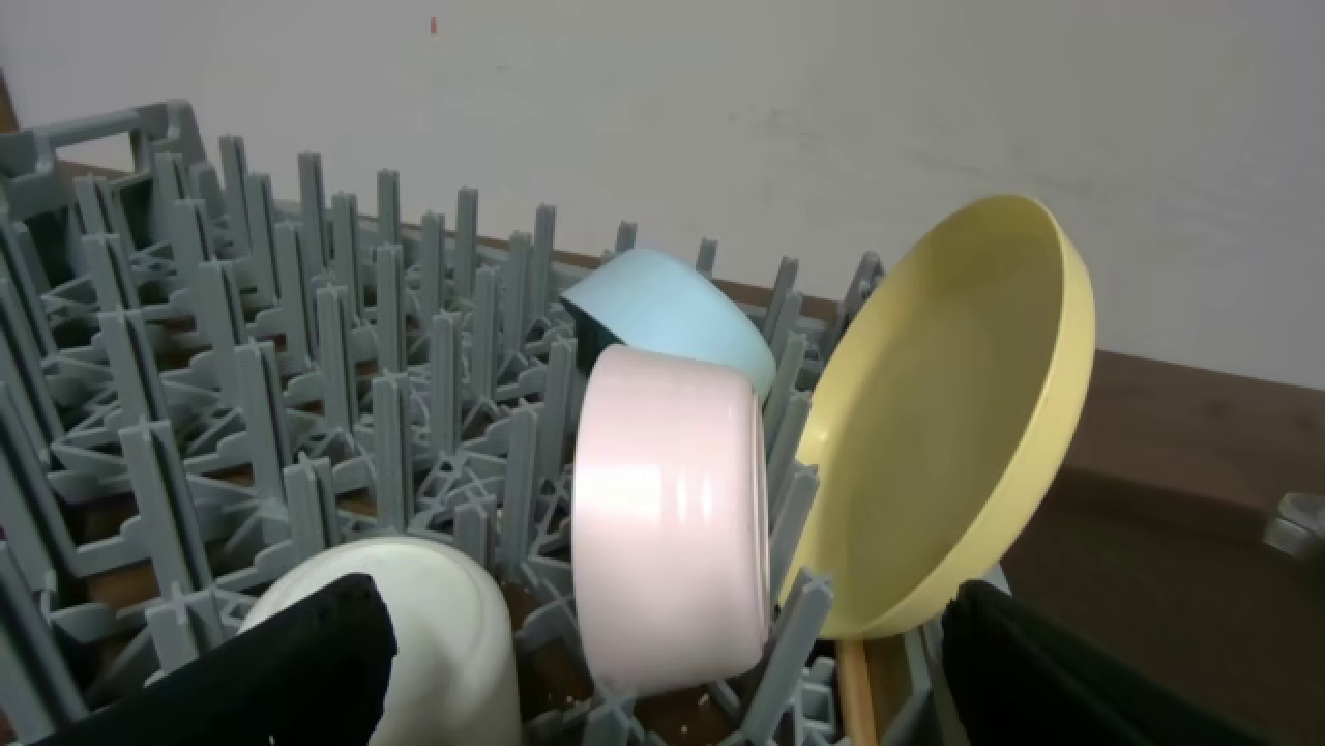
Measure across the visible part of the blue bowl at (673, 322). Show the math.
Physical size ≈ 9.1 cm
Edges: (564, 301), (761, 333)
Size in pixels = √((761 - 564)² + (333 - 301)²) = 200 px
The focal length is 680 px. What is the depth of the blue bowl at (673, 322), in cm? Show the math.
Depth = focal length × physical size / size in pixels = 680 × 9.1 / 200 = 30.9 cm
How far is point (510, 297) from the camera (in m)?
0.418
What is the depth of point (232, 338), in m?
0.318
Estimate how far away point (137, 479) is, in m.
0.213
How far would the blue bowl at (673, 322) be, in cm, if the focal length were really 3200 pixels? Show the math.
Depth = focal length × physical size / size in pixels = 3200 × 9.1 / 200 = 145.6 cm
